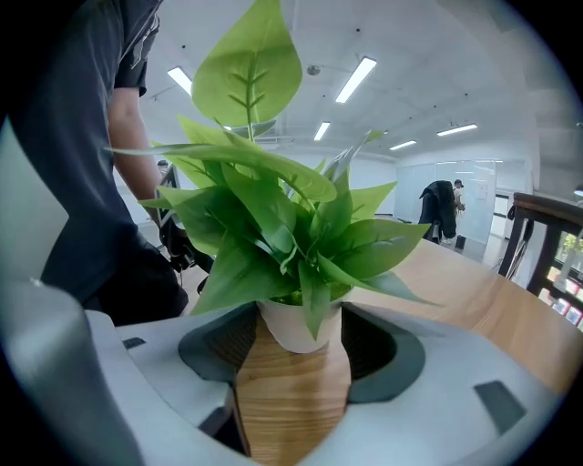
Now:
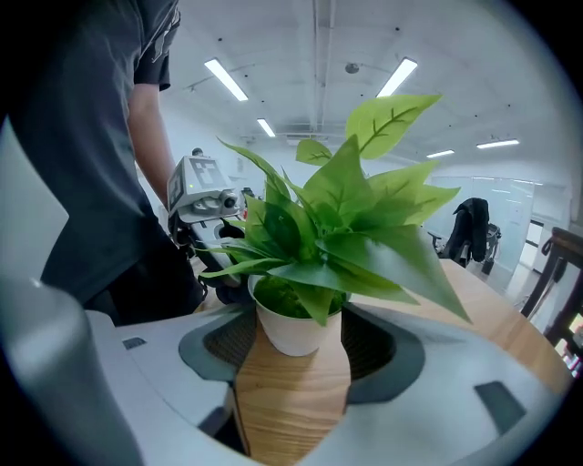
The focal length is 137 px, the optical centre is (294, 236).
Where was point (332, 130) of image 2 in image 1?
[298, 132]
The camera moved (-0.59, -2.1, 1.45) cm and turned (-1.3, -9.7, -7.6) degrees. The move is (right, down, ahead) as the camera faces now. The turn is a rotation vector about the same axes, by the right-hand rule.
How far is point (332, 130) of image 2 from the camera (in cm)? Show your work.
In image 1: (298, 132)
Lens distortion: too large to triangulate
Depth ~ 404.2 cm
